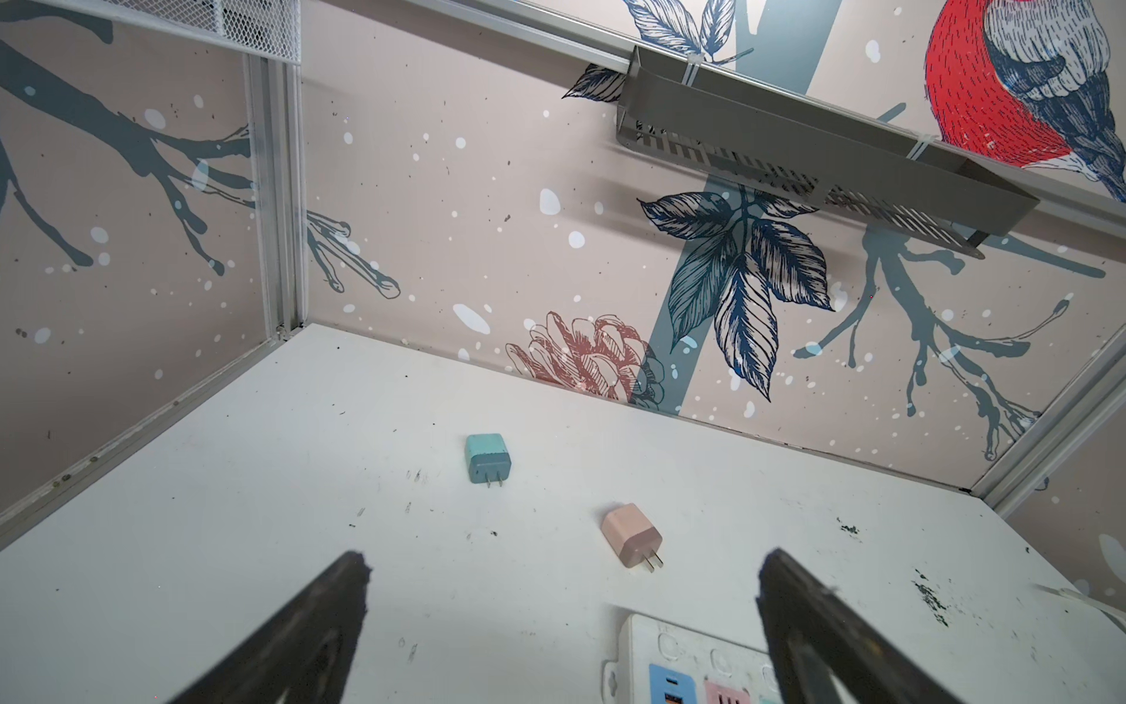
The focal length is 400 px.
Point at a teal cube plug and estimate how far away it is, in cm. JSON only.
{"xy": [488, 456], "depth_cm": 41.7}
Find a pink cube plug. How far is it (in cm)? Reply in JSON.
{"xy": [631, 535], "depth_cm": 38.0}
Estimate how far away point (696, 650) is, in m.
0.302
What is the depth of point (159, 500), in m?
0.320
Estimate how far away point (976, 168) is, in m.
0.436
